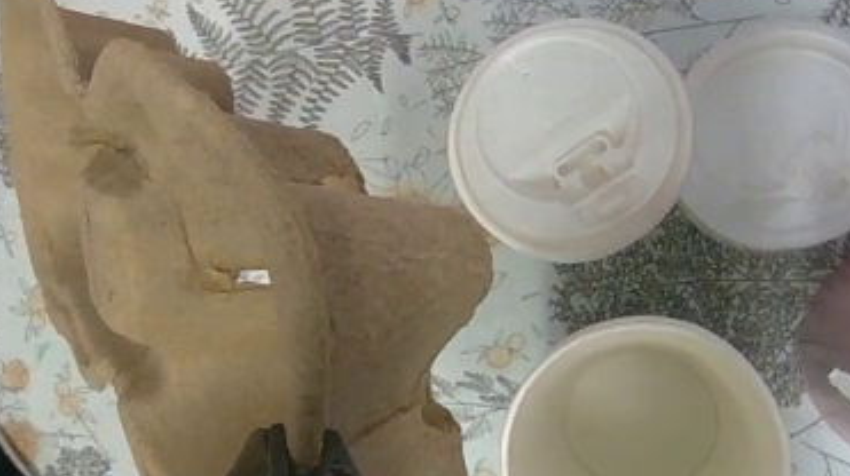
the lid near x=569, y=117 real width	0.08 meters
